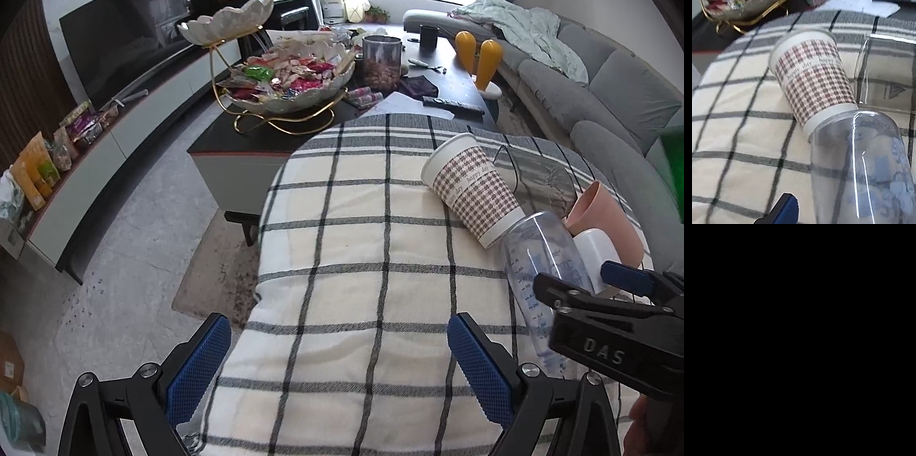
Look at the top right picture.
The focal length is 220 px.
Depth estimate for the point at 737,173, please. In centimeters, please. 21.1 centimetres
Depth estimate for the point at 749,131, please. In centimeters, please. 23.5 centimetres
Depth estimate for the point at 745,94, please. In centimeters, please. 26.8 centimetres
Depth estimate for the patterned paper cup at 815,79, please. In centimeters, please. 17.6 centimetres
